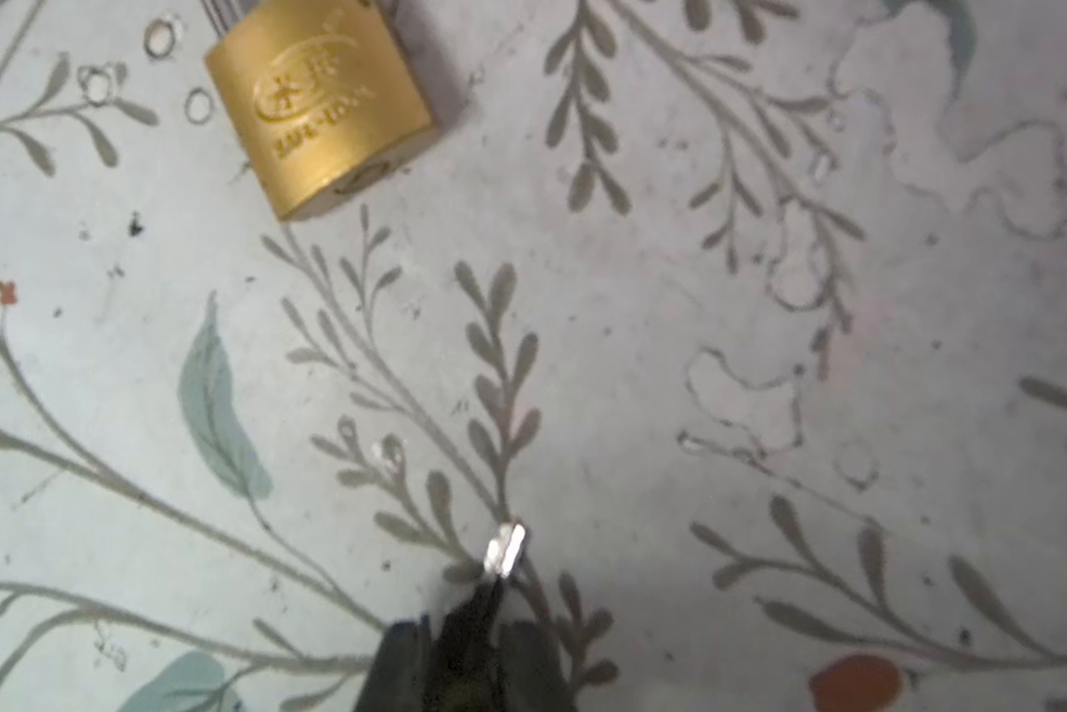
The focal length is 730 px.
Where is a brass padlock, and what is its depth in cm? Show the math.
Position in the image: (332, 117)
Endpoints: (213, 83), (377, 3)
Apparent size = √((377 - 213)² + (83 - 3)²) = 182 px
True size ≈ 2.4 cm
Depth = focal length × true size / apparent size = 730 × 2.4 / 182 = 9.6 cm
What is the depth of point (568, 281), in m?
0.096
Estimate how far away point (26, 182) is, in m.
0.116
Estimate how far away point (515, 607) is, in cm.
9.8
